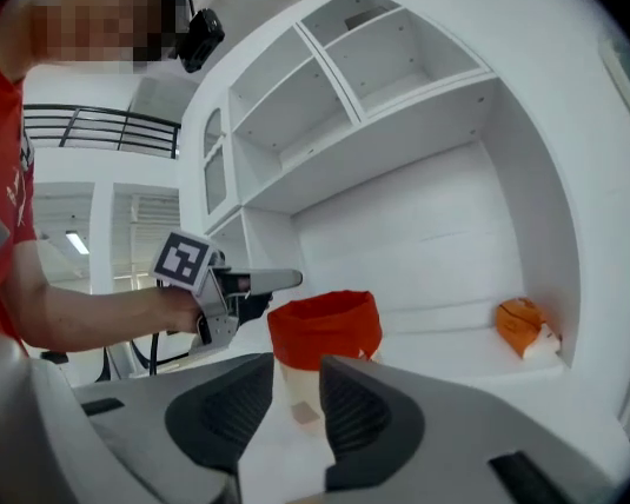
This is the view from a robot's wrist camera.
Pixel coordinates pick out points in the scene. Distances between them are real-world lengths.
A straight line from pixel (416, 258) to pixel (357, 158) would be 29 centimeters long.
The photo places pixel (423, 127) at a depth of 29 centimeters.
The real-world distance between pixel (423, 127) and pixel (270, 205) is approximately 45 centimeters.
The depth at pixel (380, 127) is 29 centimeters.
From where the picture was taken, pixel (357, 158) is about 38 centimeters away.
